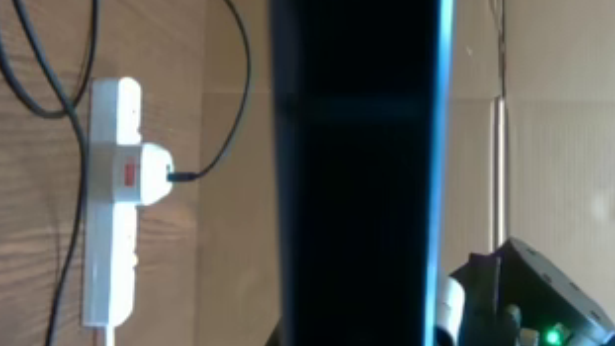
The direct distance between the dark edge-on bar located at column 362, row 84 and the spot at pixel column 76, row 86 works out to 0.510 m.
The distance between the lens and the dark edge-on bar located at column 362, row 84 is 0.049 m.
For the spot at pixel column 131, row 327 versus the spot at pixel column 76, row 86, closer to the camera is the spot at pixel column 76, row 86.
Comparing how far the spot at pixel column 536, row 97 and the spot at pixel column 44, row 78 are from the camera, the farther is the spot at pixel column 536, row 97.
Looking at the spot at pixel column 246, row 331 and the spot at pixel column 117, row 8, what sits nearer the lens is the spot at pixel column 117, row 8.
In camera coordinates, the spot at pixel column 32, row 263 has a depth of 0.464 m.
